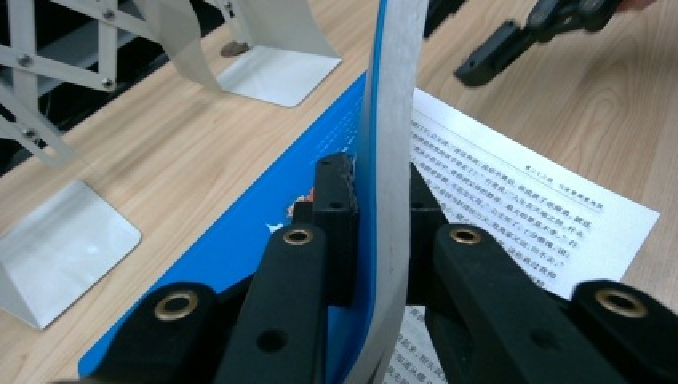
camera proximity the spot at (522,52) vs the spot at (346,276) = the spot at (346,276)
camera proximity the printed page at (518,199) vs the spot at (277,144) = the printed page at (518,199)
camera proximity the spot at (58,28) vs the spot at (472,39) = the spot at (472,39)
